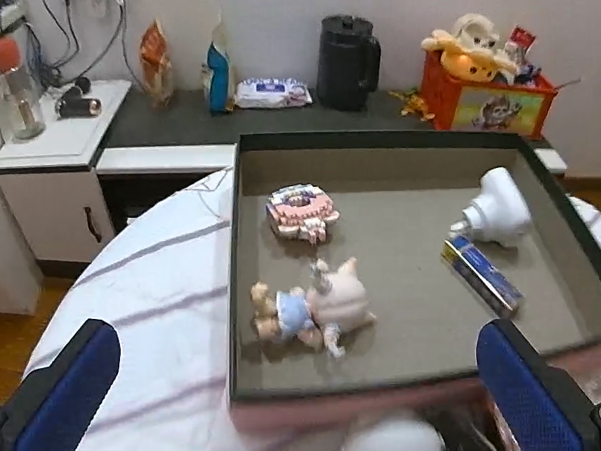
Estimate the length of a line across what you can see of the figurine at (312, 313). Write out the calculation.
Real size ≈ 7.5 cm
Edge pixels: (257, 333), (366, 295)
Apparent size = √((366 - 257)² + (333 - 295)²) = 115 px
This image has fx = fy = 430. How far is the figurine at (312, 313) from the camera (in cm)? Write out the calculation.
Depth = focal length × real size / apparent size = 430 × 7.5 / 115 = 28.0 cm
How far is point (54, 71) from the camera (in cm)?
112.2
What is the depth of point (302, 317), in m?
0.275
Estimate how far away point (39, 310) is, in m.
1.097
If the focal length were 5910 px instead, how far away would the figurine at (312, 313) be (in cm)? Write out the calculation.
Depth = focal length × real size / apparent size = 5910 × 7.5 / 115 = 385.4 cm
